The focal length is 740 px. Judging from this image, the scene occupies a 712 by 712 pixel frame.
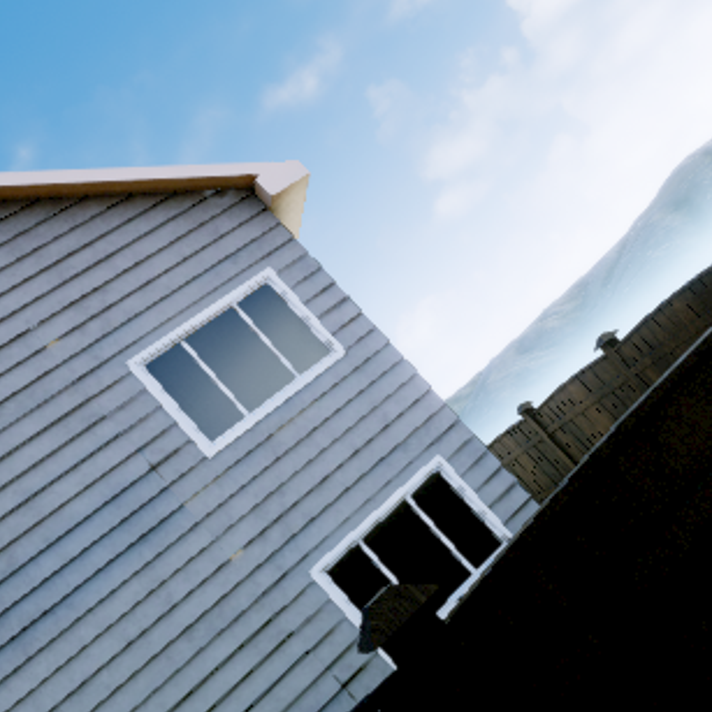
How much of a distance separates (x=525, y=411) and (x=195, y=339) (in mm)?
6871

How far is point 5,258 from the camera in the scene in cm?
859

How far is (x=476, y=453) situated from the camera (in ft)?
28.3

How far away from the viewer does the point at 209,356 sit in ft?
28.2

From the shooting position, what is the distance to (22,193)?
880 cm

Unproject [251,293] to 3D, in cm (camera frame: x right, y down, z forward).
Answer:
(-118, -71, 898)

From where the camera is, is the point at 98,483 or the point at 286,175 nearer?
the point at 98,483

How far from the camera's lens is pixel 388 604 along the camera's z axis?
2635mm

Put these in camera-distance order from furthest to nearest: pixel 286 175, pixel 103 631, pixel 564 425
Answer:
pixel 564 425, pixel 286 175, pixel 103 631

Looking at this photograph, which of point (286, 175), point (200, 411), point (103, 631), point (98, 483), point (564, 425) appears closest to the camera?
point (103, 631)

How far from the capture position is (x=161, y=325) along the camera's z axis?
28.2 feet

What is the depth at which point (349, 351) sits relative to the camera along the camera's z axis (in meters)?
8.86

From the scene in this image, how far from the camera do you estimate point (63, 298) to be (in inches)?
336

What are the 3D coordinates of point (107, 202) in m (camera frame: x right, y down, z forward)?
(-2.81, -1.73, 9.05)

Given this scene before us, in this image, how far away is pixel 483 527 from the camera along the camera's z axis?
27.4 feet

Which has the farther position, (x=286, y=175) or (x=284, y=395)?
(x=286, y=175)

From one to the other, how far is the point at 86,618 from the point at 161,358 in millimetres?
2805

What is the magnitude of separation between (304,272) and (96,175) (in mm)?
2534

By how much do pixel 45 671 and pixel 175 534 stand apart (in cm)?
167

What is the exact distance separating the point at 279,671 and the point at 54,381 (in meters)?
3.82

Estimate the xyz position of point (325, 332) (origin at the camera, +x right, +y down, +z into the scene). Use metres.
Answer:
(-0.32, -0.25, 8.89)

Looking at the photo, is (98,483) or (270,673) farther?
(98,483)

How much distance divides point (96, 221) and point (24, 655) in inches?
185
